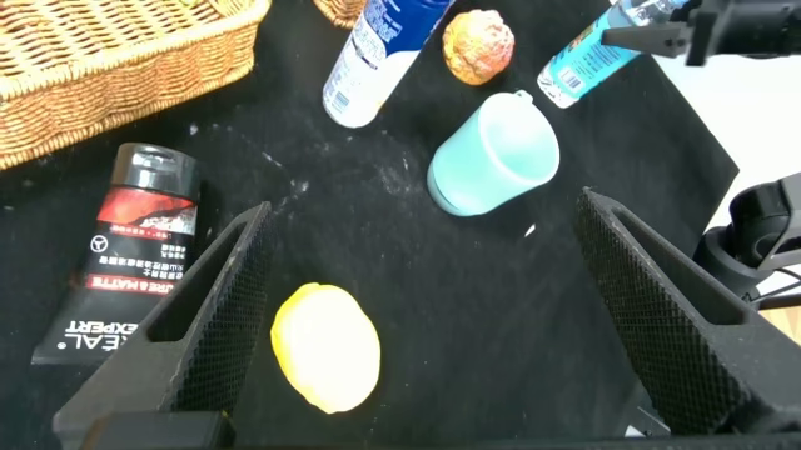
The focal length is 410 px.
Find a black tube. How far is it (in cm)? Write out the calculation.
Location: (125, 250)
Edges: (88, 364), (177, 151)
Apparent span = sqrt((177 - 88)**2 + (364 - 151)**2) = 231 px
Actual span ~ 13.0 cm
Depth = focal length * actual span / apparent span = 410 * 13.0 / 231 = 23.1 cm
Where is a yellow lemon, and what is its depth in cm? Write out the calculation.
Location: (324, 346)
Edges: (289, 298), (365, 399)
Apparent span = sqrt((365 - 289)**2 + (399 - 298)**2) = 126 px
Actual span ~ 7.6 cm
Depth = focal length * actual span / apparent span = 410 * 7.6 / 126 = 24.7 cm
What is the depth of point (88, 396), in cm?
6.5
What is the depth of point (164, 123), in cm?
29.0
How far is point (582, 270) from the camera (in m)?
0.429
